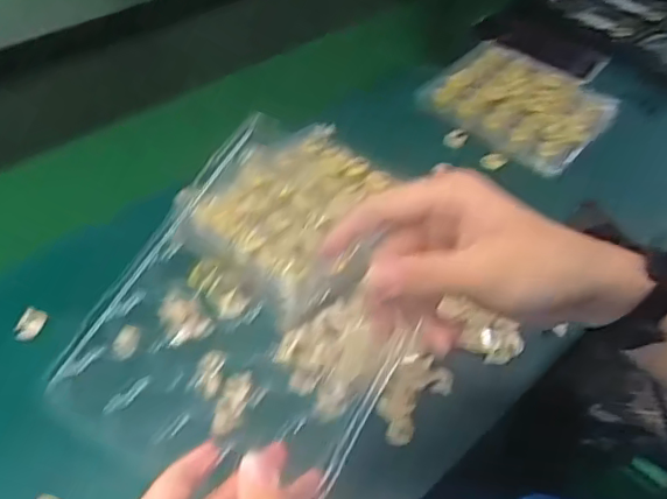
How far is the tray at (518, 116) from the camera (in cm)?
73.6
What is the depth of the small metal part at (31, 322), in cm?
51.8
